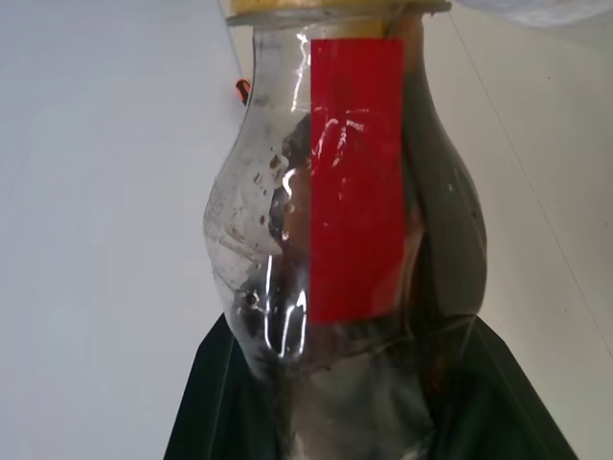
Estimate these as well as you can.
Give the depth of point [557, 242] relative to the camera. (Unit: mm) 247
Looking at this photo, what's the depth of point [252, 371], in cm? 6.6
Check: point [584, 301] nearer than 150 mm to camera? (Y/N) N
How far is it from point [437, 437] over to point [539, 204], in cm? 23.6
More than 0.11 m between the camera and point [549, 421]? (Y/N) N
